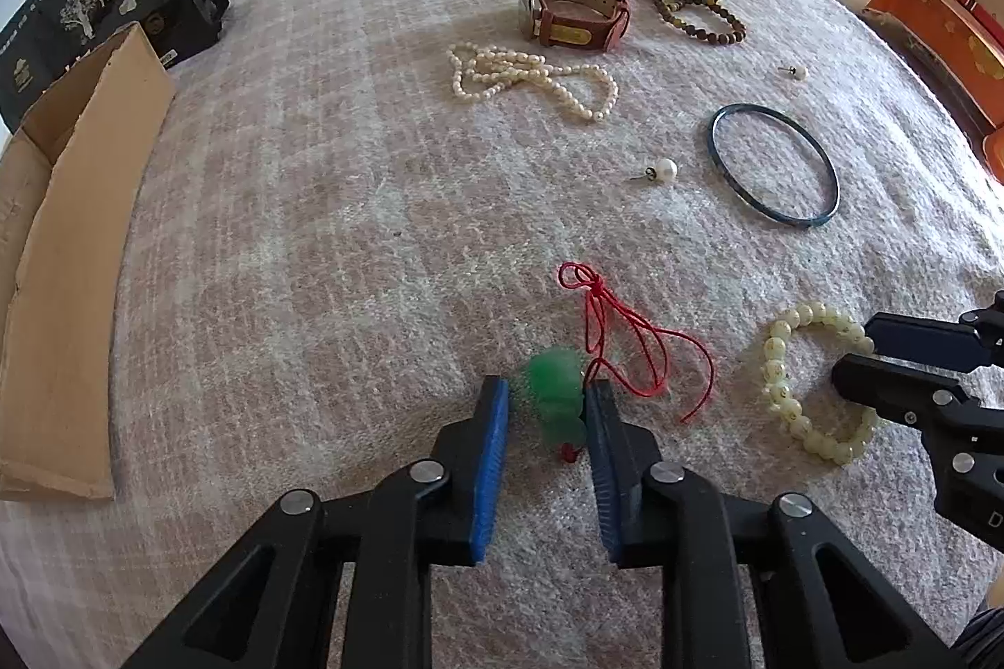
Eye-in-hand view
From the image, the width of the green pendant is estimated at 1.4 cm.
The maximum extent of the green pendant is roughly 2.8 cm.
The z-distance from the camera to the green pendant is 11.3 cm.
